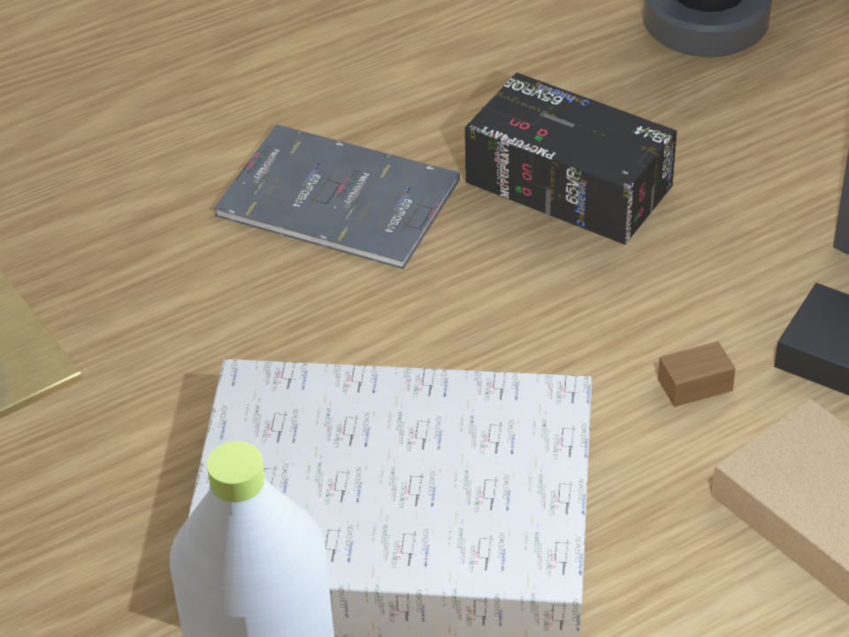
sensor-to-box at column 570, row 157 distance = 5.4 feet
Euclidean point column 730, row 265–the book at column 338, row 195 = 1.1 feet
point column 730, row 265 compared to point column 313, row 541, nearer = Point column 313, row 541
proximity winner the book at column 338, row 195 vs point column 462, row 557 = Point column 462, row 557
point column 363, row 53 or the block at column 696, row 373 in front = The block at column 696, row 373
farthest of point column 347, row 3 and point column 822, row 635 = Point column 347, row 3
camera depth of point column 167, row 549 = 4.7 feet
